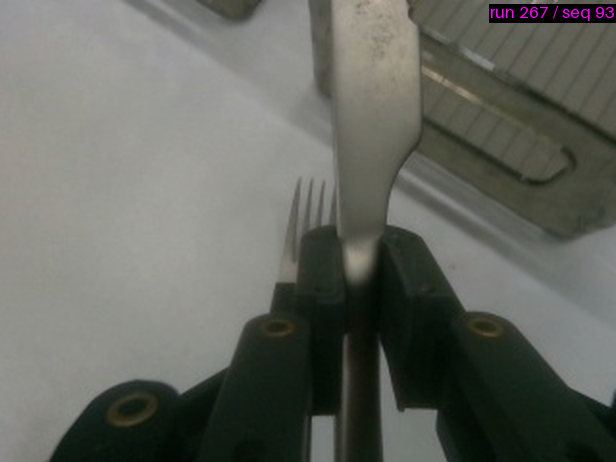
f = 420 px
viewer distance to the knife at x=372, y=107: 9.0cm
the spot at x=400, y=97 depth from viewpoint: 9.0cm
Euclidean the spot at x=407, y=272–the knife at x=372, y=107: 3.7cm
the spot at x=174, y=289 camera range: 19.8cm
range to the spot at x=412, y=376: 7.3cm
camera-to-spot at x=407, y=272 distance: 7.9cm
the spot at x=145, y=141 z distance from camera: 21.5cm
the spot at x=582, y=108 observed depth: 20.6cm
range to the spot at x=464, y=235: 19.6cm
